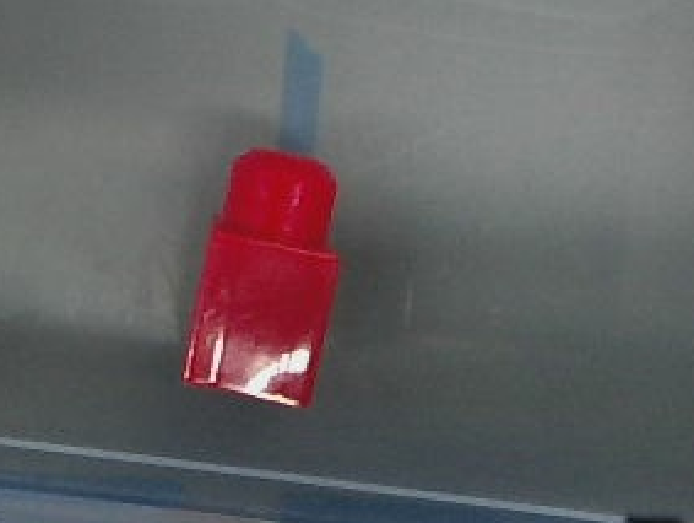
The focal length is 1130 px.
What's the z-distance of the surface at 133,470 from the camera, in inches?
12.2in
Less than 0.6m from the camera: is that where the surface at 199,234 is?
Yes
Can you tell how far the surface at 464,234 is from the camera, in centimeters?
30.9cm
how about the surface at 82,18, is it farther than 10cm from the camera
Yes
